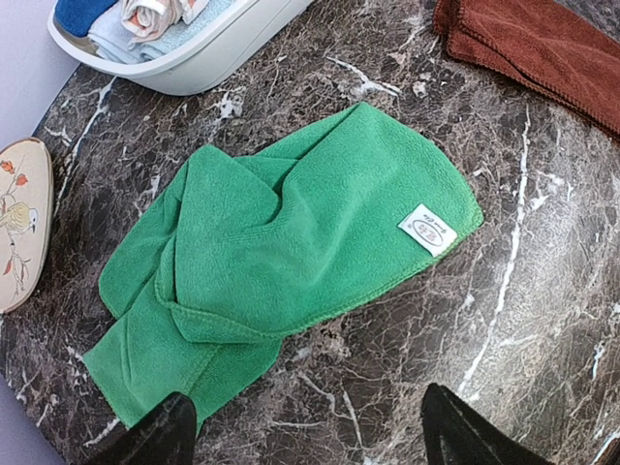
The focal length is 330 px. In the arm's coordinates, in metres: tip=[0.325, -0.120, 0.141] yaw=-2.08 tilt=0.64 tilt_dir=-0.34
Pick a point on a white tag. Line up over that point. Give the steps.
White tag: pixel (422, 225)
Spot straight below the gripper: (333, 351)
Offset right in the picture ≈ 0.065 m
Offset up in the picture ≈ 0.083 m
Picture right, in the arm's axes = (cos(yaw), sin(yaw)) = (cos(-2.08), sin(-2.08)) = (-0.487, -0.873)
Picture up, in the arm's axes = (-sin(yaw), cos(yaw)) = (0.873, -0.487)
Move = offset right × picture right + offset up × picture up = 0.065 × (-0.487, -0.873) + 0.083 × (0.873, -0.487) = (0.041, -0.097) m
Goal = tip + move = (0.325, -0.120) + (0.041, -0.097) = (0.366, -0.217) m
Distance to move = √(0.041² + (-0.097)²) = 0.105 m
Lined up before moving (within 0.02 m)? 0.105 ≥ 0.02, so no
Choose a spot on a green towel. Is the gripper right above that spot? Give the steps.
Green towel: pixel (259, 247)
Spot straight below the gripper: (333, 351)
Offset right in the picture ≈ -0.040 m
Offset up in the picture ≈ 0.067 m
Picture right, in the arm's axes = (cos(yaw), sin(yaw)) = (cos(-2.08), sin(-2.08)) = (-0.487, -0.873)
Picture up, in the arm's axes = (-sin(yaw), cos(yaw)) = (0.873, -0.487)
Move = offset right × picture right + offset up × picture up = -0.040 × (-0.487, -0.873) + 0.067 × (0.873, -0.487) = (0.078, 0.002) m
Goal = tip + move = (0.325, -0.120) + (0.078, 0.002) = (0.403, -0.118) m
Distance to move = √(0.078² + 0.002²) = 0.078 m
Lined up (within 0.02 m)? 0.078 ≥ 0.02, so no
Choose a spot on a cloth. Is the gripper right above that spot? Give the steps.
Cloth: pixel (533, 41)
Spot straight below the gripper: (333, 351)
Offset right in the picture ≈ 0.199 m
Offset up in the picture ≈ 0.245 m
Picture right, in the arm's axes = (cos(yaw), sin(yaw)) = (cos(-2.08), sin(-2.08)) = (-0.487, -0.873)
Picture up, in the arm's axes = (-sin(yaw), cos(yaw)) = (0.873, -0.487)
Move = offset right × picture right + offset up × picture up = 0.199 × (-0.487, -0.873) + 0.245 × (0.873, -0.487) = (0.117, -0.293) m
Goal = tip + move = (0.325, -0.120) + (0.117, -0.293) = (0.442, -0.413) m
Distance to move = √(0.117² + (-0.293)²) = 0.315 m
Lined up (within 0.02 m)? 0.315 ≥ 0.02, so no
